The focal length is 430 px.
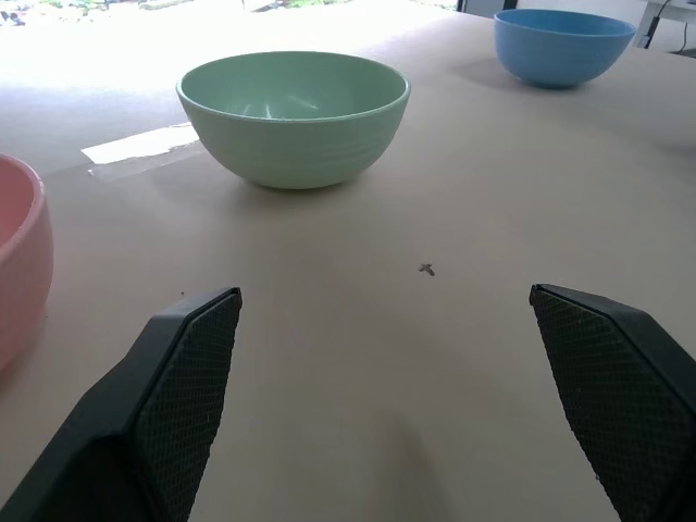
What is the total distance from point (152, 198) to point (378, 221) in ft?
0.435

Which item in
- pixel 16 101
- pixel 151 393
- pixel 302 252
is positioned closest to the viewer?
pixel 151 393

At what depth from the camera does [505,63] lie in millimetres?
427

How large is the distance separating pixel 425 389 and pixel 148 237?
0.158 m

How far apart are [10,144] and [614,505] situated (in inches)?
15.31

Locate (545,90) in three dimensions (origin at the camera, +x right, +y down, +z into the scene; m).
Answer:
(0.198, -0.173, 0.427)

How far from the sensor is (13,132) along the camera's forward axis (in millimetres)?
319

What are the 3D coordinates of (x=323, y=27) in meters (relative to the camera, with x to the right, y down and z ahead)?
(-0.036, -0.349, 0.631)

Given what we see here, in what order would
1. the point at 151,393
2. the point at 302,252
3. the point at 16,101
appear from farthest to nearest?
1. the point at 16,101
2. the point at 302,252
3. the point at 151,393

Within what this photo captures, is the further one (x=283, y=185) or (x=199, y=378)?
(x=283, y=185)

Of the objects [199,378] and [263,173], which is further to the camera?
[263,173]

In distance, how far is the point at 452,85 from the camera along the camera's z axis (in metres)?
0.433

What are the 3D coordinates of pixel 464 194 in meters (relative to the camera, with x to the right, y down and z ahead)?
(0.071, -0.041, 0.260)

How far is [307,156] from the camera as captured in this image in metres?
0.218

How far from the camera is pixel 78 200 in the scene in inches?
9.68

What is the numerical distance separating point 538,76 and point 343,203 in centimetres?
29.4

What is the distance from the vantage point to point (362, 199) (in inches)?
9.85

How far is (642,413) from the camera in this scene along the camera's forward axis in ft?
0.216

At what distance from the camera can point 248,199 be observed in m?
0.249

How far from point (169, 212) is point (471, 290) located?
6.53 inches

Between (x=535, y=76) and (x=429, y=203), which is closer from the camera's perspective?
(x=429, y=203)

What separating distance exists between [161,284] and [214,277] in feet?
0.077

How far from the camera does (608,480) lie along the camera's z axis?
7.3 cm
